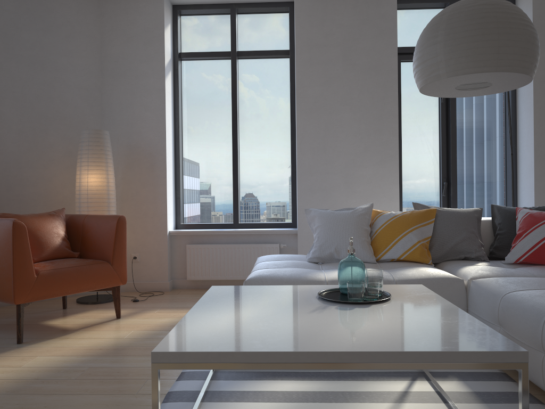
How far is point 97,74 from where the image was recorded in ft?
15.5

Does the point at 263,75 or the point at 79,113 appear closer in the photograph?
the point at 79,113

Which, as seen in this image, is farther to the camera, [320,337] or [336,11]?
[336,11]

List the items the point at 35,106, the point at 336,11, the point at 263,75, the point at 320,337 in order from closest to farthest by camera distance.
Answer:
the point at 320,337 → the point at 35,106 → the point at 336,11 → the point at 263,75

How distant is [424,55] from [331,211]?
155 centimetres

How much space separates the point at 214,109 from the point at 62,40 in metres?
1.61

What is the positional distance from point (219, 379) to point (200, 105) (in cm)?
349

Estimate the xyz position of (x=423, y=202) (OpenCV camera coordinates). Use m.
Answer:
(1.63, -0.02, 5.08)

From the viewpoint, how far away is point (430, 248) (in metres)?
3.46

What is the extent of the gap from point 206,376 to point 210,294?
0.45m

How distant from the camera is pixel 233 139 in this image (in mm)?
5030

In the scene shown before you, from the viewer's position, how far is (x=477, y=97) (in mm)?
5057

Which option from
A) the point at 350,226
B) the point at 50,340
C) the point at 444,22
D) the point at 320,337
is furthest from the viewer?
the point at 350,226

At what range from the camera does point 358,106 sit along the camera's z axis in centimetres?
464

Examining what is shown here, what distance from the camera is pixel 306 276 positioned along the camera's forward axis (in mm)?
2912

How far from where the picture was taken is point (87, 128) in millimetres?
4636

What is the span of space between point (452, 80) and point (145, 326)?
101 inches

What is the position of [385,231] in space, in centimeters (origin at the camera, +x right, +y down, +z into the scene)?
(83, 20, 347)

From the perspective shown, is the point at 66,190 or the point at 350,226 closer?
the point at 350,226

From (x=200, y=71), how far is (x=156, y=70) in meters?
0.60

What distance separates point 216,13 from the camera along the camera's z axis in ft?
16.9

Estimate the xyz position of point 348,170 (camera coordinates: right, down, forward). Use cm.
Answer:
(75, -33, 465)

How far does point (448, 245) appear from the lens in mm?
3437
